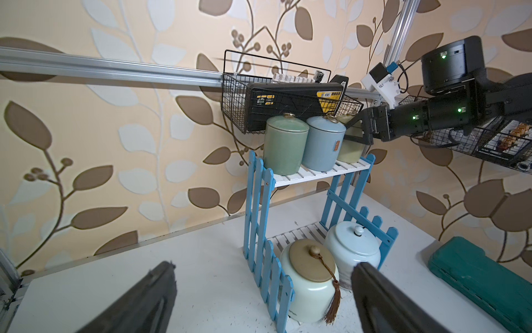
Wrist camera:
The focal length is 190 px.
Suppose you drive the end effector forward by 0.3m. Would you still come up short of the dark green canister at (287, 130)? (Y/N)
N
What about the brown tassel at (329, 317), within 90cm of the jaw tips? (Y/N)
Y
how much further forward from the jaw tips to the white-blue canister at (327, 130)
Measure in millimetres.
about 277mm
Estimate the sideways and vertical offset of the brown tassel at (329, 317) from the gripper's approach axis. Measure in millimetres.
right 130mm; down 337mm
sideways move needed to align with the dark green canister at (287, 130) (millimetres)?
right 37mm
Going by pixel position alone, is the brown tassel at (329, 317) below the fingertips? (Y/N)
Y
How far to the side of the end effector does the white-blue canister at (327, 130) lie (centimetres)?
right 11.7cm
